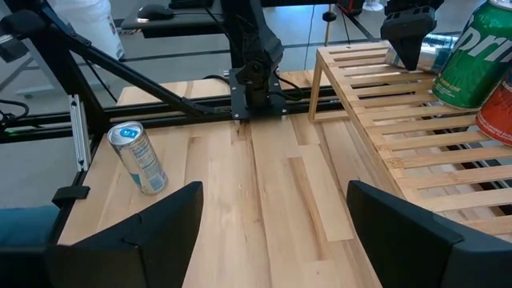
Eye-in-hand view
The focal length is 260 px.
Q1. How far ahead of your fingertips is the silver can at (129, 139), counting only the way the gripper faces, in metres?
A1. 0.259

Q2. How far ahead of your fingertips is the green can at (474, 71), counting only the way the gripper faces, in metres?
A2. 0.215

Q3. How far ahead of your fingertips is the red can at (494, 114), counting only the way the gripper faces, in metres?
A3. 0.185

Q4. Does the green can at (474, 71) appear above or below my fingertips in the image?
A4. above

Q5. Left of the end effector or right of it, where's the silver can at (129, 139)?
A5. left

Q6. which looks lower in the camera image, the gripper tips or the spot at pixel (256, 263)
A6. the spot at pixel (256, 263)

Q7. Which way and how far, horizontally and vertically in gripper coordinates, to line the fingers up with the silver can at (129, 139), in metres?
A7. 0.192 left / 0.069 down

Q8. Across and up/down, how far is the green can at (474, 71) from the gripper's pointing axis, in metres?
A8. 0.246 right / 0.031 up

